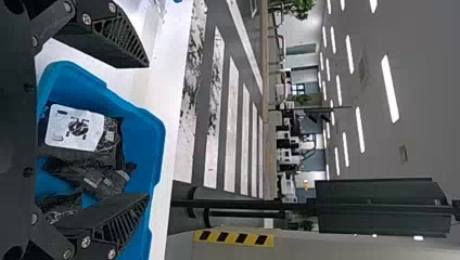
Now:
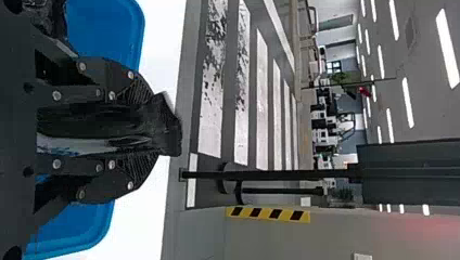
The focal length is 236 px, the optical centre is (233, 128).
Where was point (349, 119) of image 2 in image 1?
[311, 139]
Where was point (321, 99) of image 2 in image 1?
[286, 120]
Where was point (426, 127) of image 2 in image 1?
[375, 153]
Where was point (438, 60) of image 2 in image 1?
[384, 96]
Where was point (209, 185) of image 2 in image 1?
[178, 211]
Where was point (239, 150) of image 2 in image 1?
[208, 173]
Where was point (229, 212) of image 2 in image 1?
[197, 237]
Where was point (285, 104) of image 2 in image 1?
[253, 126]
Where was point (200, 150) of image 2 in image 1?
[173, 176]
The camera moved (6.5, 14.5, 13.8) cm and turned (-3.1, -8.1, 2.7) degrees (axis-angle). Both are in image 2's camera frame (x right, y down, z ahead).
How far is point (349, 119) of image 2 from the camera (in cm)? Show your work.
Match in image 1: (311, 139)
Lens distortion: small
With the camera's turn undone = (311, 139) rotated by (3.1, 8.1, -2.7) degrees = (350, 122)
Parallax in y = 122 - 119 = 3 px, too small to triangulate
Estimated depth ≈ 1043.8 cm
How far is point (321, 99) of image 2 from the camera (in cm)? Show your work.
Match in image 1: (286, 120)
Lens distortion: small
With the camera's turn undone = (286, 120) rotated by (3.1, 8.1, -2.7) degrees = (322, 103)
Parallax in y = 103 - 99 = 4 px, too small to triangulate
Estimated depth ≈ 919.0 cm
